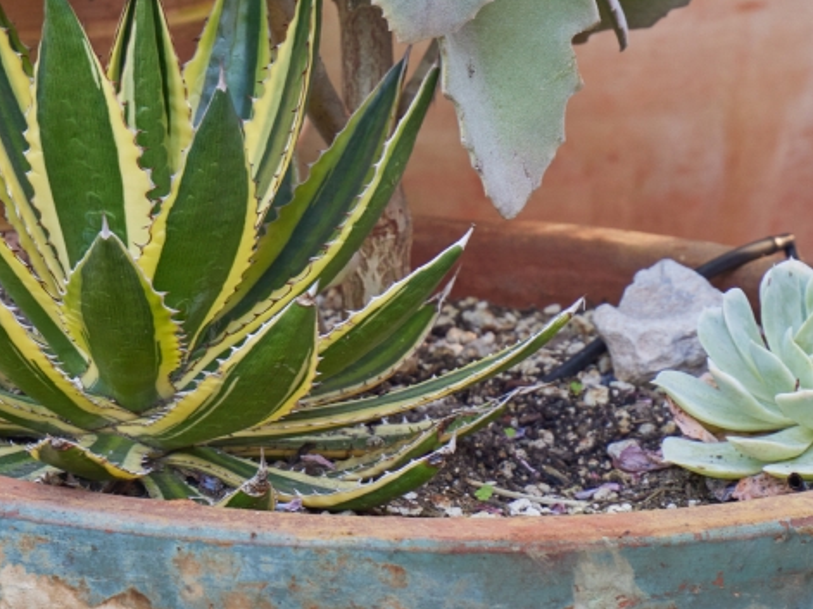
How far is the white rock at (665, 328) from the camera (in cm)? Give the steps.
Edge pixels: (595, 308), (718, 307)
Physical size ≈ 5.0 cm
Size in pixels = √((718 − 595)² + (308 − 307)²) = 123 px
Focal length ≈ 5360 px
Distance from the camera = focal length × physical size / size in pixels = 5360 × 5.0 / 123 = 217.9 cm
